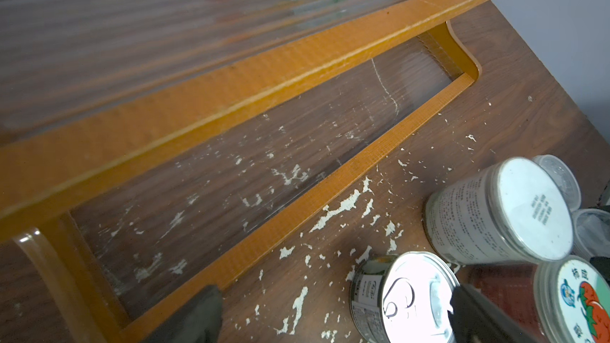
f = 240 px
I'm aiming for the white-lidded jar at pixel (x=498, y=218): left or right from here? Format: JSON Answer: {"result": "right"}
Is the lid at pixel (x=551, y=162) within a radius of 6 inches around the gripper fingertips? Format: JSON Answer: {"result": false}
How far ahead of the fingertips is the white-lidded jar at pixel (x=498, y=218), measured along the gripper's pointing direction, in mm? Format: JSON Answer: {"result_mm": 94}
